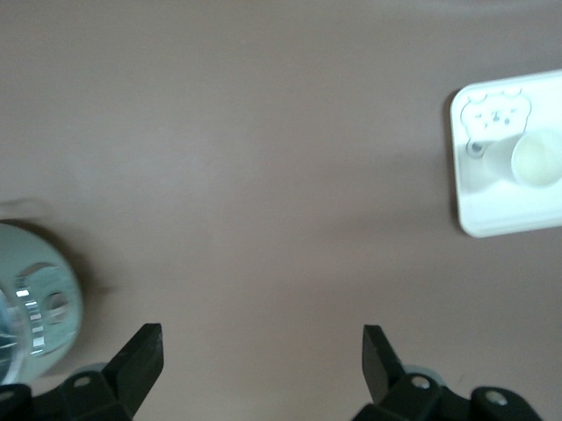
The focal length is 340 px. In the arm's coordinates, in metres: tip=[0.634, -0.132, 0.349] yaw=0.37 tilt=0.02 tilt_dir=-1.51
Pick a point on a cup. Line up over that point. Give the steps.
Cup: pixel (528, 160)
Going straight down, the gripper lands at: (279, 229)
Gap right in the picture ≈ 0.321 m
Gap up in the picture ≈ 0.097 m
Picture right, in the arm's axes = (cos(yaw), sin(yaw)) = (cos(0.37), sin(0.37)) = (0.932, 0.362)
Picture up, in the arm's axes = (-sin(yaw), cos(yaw)) = (-0.362, 0.932)
Move = gap right · picture right + gap up · picture up = 0.321 · (0.932, 0.362) + 0.097 · (-0.362, 0.932) = (0.264, 0.207) m
Target = tip + move = (0.634, -0.132) + (0.264, 0.207) = (0.898, 0.075) m
Length of the move = √(0.264² + 0.207²) = 0.335 m
Lined up already (within 0.02 m)? 0.335 ≥ 0.02, so no
